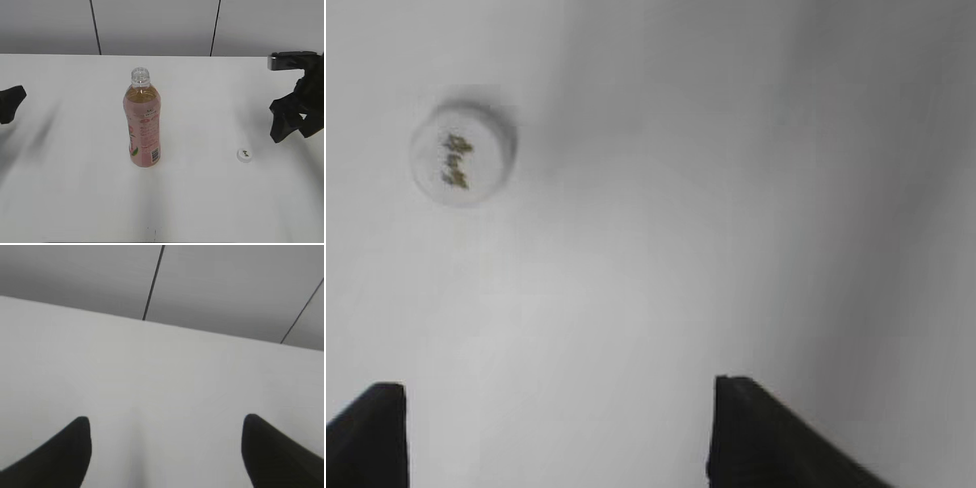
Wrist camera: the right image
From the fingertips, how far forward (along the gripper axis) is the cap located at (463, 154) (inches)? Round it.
3 inches
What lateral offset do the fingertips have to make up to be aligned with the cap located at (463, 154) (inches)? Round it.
1 inch to the left
